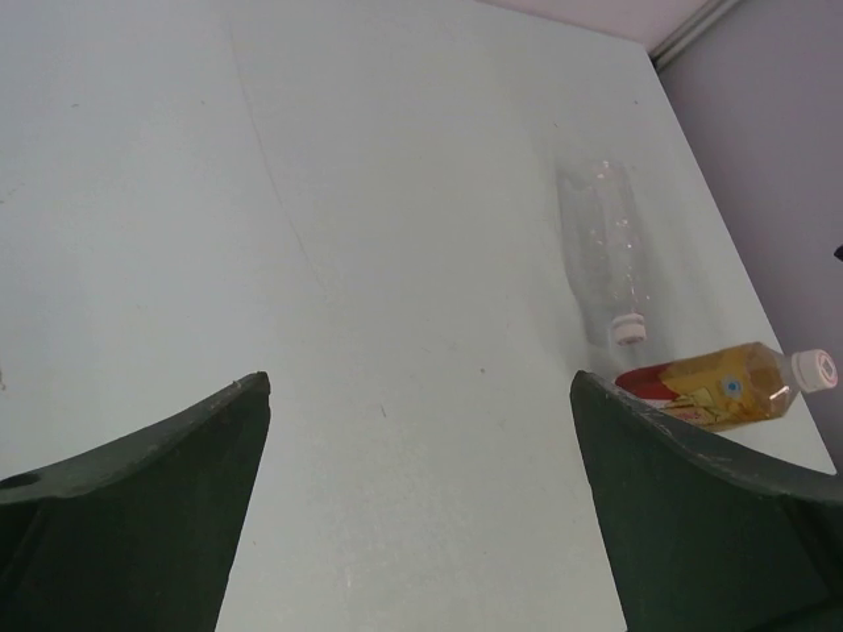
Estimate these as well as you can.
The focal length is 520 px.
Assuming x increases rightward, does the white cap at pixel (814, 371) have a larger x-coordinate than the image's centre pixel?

Yes.

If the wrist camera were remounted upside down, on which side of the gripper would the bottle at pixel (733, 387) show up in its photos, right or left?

Left.

